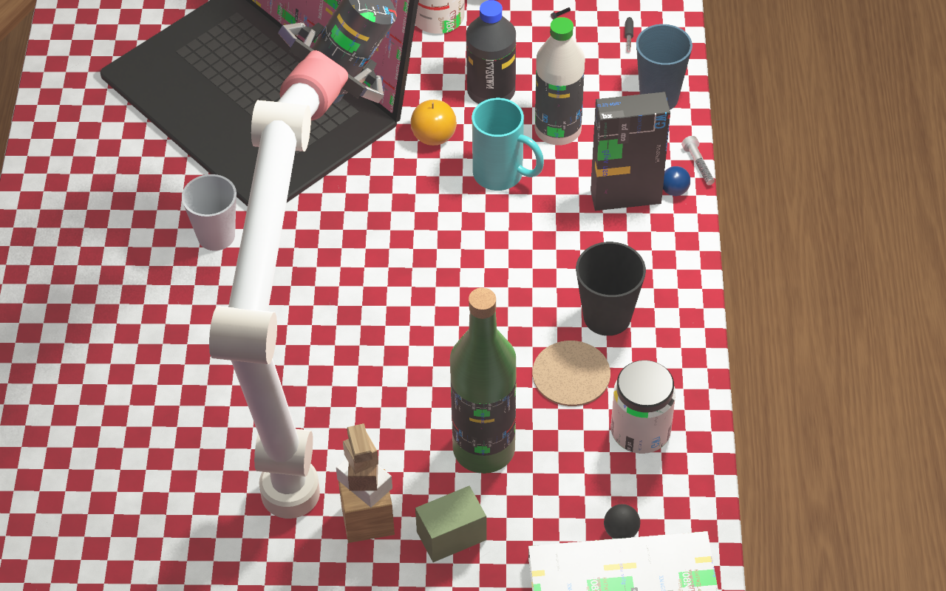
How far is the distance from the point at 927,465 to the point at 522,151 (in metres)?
0.92

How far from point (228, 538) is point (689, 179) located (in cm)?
77.7

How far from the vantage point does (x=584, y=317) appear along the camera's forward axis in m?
2.56

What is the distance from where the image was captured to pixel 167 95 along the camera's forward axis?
2795 millimetres

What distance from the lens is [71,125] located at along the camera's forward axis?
2.78m

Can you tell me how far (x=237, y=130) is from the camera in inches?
108.48

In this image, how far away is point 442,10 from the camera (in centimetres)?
283.4

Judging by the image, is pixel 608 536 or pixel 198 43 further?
pixel 198 43

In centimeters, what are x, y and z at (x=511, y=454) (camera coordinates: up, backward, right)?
(-19.2, -243.8, 4.6)

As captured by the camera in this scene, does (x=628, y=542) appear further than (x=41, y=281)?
No

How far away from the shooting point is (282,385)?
2.52 meters

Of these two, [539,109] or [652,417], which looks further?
[539,109]

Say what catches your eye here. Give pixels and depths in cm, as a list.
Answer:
- mug (500,145): 262.9 cm
- cup (211,210): 265.5 cm

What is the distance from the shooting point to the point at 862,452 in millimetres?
3170

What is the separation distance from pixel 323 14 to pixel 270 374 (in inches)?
32.22

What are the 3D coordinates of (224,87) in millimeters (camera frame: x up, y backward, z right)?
(288, -2802, -344)

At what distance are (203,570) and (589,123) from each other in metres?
0.84

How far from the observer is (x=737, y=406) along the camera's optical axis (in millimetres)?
3224
